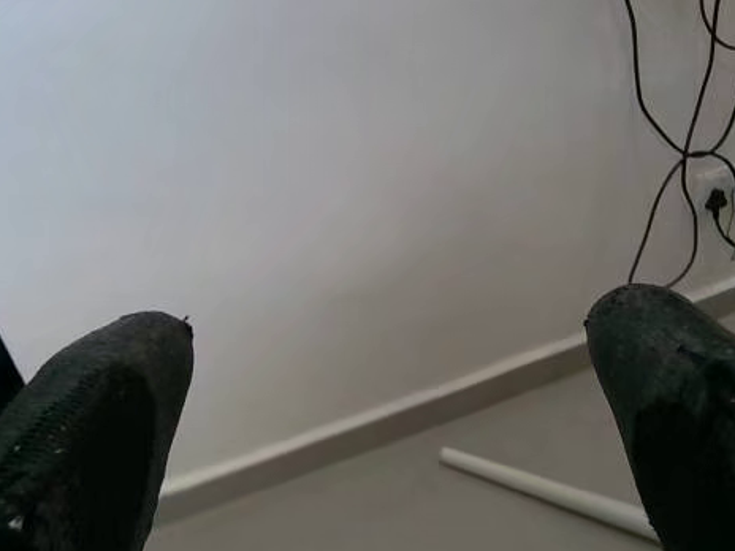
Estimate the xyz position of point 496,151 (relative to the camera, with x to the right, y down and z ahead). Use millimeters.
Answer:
(184, -177, 925)

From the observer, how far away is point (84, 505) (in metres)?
0.07

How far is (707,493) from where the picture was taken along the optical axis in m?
0.07

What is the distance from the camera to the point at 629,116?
976 millimetres

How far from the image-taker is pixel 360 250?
92.0 centimetres

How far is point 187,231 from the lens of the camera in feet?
2.72

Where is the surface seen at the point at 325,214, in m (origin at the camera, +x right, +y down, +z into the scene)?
(-0.057, -0.082, 0.879)

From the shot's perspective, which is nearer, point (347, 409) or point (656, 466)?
point (656, 466)

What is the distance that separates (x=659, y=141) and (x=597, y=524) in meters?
0.58

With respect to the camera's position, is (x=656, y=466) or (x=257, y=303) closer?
(x=656, y=466)

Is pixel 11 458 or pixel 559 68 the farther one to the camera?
pixel 559 68

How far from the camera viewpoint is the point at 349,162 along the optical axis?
86.0 cm

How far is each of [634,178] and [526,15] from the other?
33.3 centimetres

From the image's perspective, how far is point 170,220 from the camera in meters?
0.82

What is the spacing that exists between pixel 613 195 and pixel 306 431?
0.62m

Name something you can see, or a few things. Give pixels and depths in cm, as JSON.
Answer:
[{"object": "white rod", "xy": [545, 490], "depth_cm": 95.9}]

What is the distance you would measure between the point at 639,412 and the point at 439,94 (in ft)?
2.69

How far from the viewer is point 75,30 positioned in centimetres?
68.3
